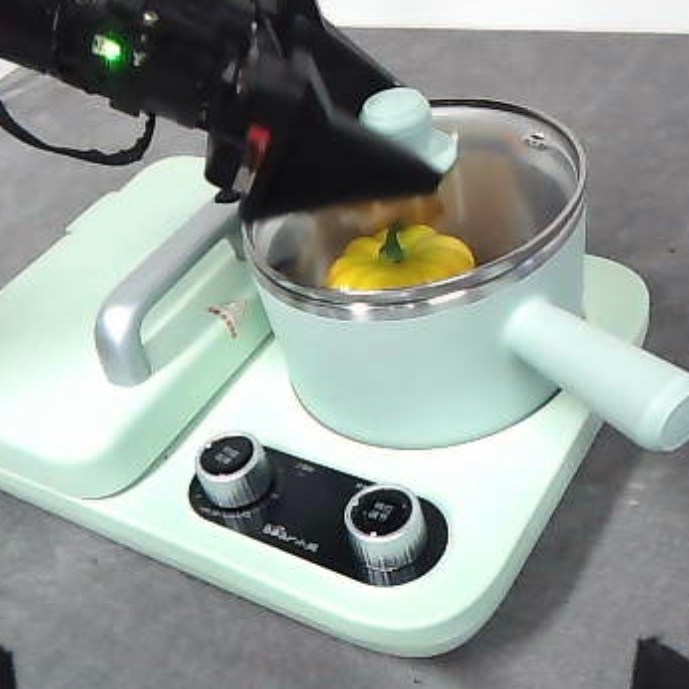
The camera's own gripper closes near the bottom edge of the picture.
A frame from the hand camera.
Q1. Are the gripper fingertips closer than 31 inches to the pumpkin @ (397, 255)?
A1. yes

